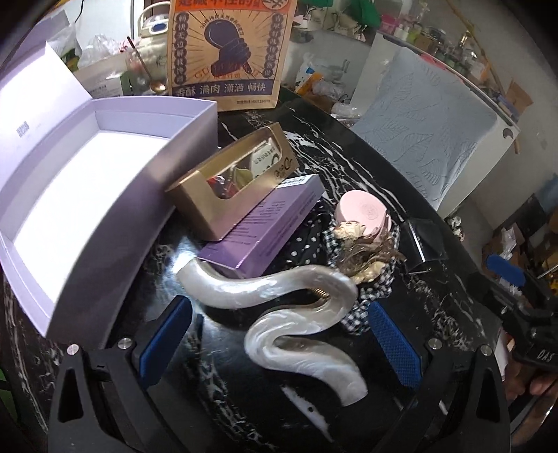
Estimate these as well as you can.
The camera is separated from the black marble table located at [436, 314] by 151 mm.
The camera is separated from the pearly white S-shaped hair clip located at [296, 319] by 99 mm.
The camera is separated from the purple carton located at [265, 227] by 120 mm.
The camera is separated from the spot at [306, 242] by 141 mm.
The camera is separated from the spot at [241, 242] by 119 mm.
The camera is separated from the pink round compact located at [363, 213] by 167 mm.
